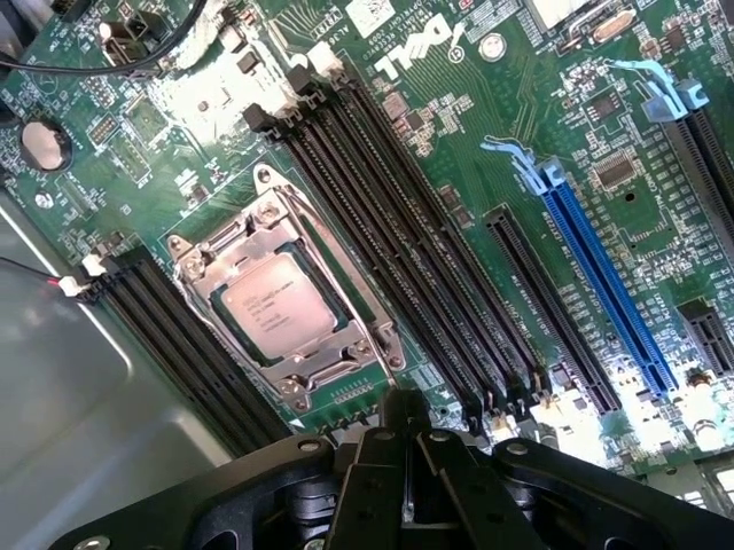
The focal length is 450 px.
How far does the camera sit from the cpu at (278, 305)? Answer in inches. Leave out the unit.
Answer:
7.6
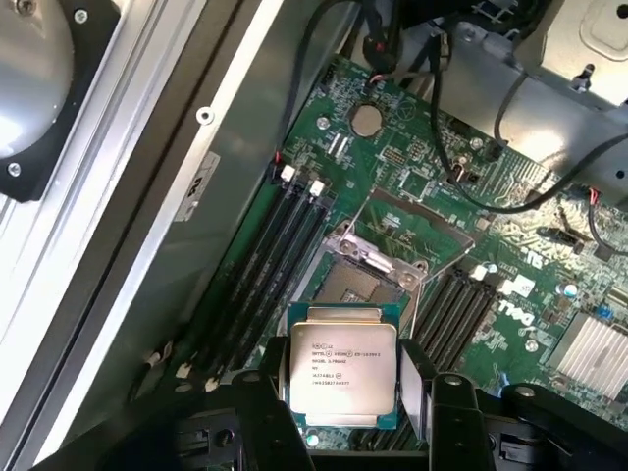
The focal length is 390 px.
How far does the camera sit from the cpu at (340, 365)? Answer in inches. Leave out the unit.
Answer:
5.5
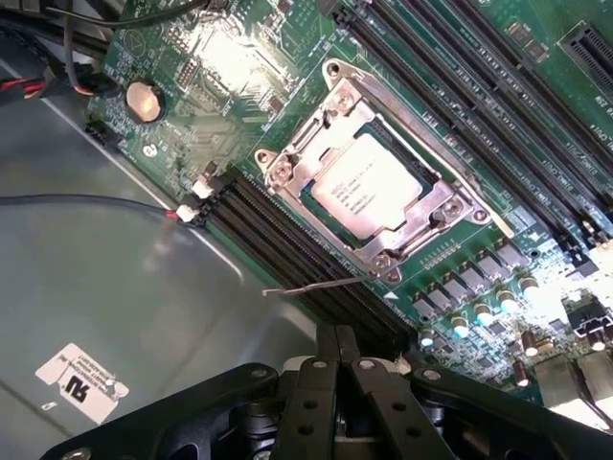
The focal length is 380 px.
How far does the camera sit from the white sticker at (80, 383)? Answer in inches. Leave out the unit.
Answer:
5.7
